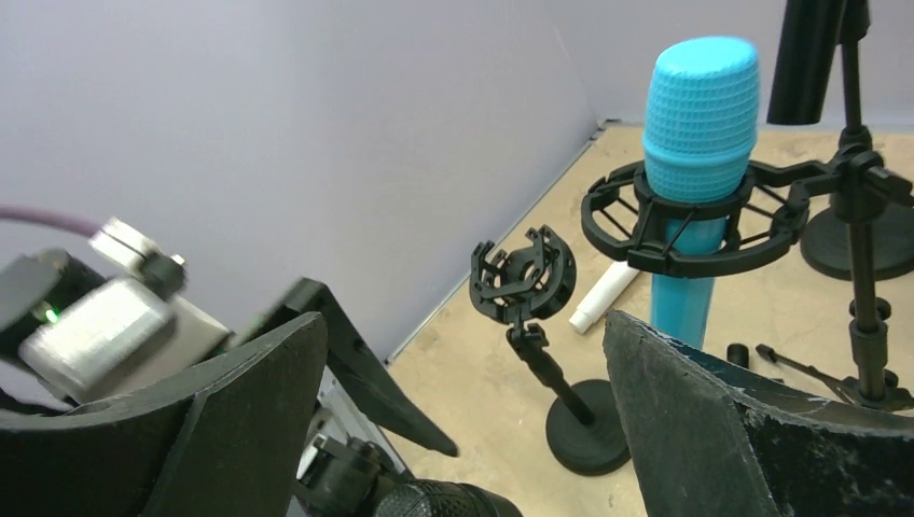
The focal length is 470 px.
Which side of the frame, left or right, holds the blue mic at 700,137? right
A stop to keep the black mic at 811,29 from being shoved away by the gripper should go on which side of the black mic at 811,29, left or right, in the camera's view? right
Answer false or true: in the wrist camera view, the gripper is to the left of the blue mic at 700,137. true
